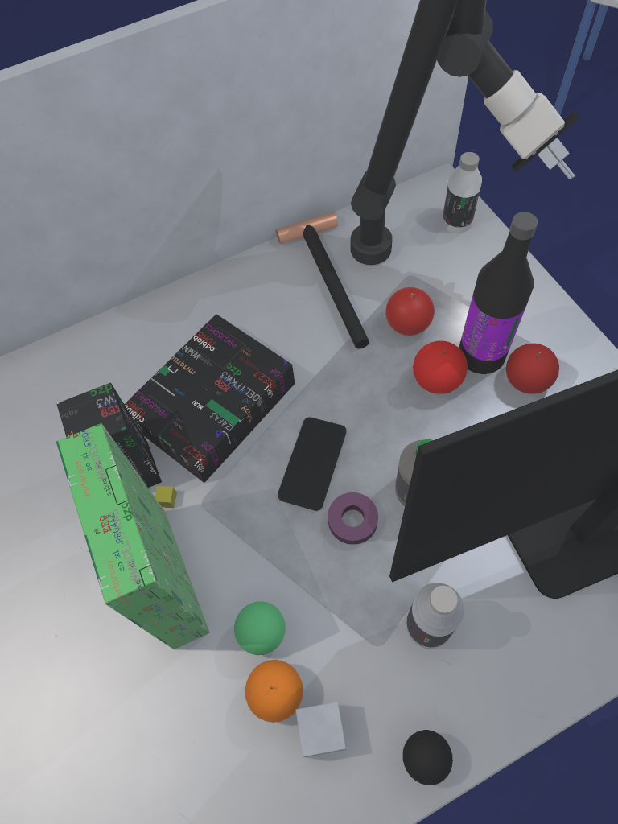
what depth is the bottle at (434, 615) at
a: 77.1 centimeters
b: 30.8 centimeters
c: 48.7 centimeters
a
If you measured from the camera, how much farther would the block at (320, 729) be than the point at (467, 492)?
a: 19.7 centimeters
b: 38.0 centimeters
a
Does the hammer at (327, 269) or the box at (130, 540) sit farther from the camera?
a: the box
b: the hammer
b
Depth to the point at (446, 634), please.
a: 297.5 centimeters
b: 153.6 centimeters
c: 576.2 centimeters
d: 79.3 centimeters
d
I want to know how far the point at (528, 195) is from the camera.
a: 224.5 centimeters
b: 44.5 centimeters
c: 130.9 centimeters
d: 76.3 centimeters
a
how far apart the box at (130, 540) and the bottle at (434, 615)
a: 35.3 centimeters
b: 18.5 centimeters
a
